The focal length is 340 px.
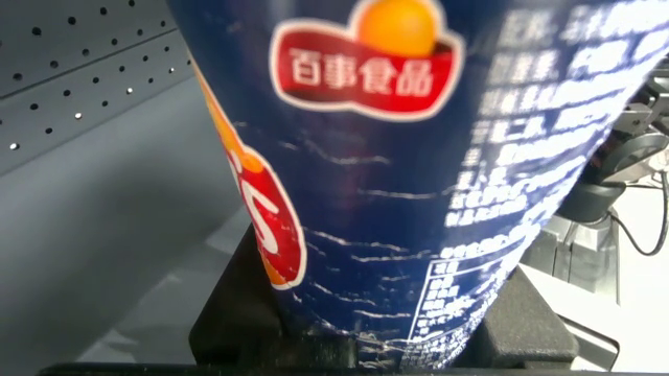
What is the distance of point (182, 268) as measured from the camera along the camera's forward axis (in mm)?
233

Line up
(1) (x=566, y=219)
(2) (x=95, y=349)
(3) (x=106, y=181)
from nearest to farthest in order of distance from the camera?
1. (2) (x=95, y=349)
2. (3) (x=106, y=181)
3. (1) (x=566, y=219)

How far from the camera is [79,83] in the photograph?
271 millimetres

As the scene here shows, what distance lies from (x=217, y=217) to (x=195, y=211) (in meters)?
0.018

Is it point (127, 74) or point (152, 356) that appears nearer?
point (152, 356)

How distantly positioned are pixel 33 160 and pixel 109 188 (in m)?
0.066

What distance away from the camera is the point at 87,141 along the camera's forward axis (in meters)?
0.290

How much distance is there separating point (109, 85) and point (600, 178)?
20.68 inches

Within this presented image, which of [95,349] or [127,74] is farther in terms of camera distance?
[127,74]

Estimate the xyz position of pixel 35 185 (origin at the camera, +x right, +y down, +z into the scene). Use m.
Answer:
(-0.225, -0.006, 0.254)

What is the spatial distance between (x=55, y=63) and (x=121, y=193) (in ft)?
0.348

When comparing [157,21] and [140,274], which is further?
[157,21]

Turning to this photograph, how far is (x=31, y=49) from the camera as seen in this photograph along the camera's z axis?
0.231 metres

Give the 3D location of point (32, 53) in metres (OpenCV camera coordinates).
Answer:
(-0.208, -0.096, 0.233)

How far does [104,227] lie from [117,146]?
0.085 metres

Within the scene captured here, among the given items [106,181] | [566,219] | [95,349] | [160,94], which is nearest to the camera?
[95,349]

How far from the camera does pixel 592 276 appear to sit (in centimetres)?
40.4

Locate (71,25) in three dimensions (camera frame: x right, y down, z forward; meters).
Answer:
(-0.191, -0.122, 0.245)

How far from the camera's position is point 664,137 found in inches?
13.71

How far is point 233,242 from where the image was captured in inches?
9.90

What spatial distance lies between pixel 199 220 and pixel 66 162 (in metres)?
0.122

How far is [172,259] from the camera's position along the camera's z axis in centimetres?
23.5

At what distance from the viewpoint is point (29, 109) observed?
0.248m
